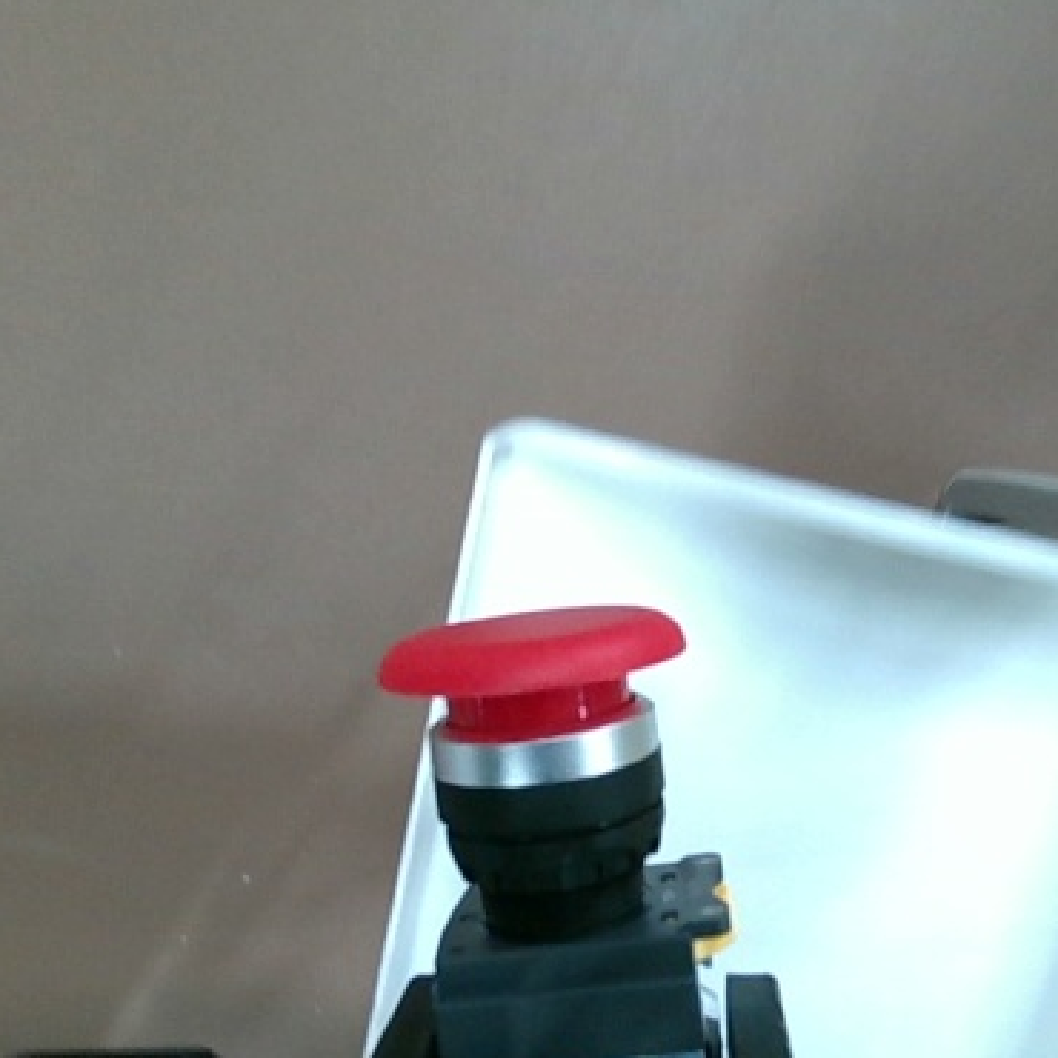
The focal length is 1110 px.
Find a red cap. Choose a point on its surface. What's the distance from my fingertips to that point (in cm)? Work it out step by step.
Where the fingertips would meet: pixel (591, 1030), depth ≈ 16.4 cm
Red cap: pixel (521, 679), depth ≈ 13.7 cm
Ahead = object depth − fingertip depth = 13.7 − 16.4 = -2.7 cm
Right of the fingertips ≈ -0.7 cm
Down from the fingertips ≈ -5.3 cm
Straight-line distance = √(ahead² + right² + down²) = √((-2.7)² + (-0.7)² + (-5.3)²) = 6.0 cm
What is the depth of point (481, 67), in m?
0.358
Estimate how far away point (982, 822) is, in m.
0.237
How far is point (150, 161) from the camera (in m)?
0.362
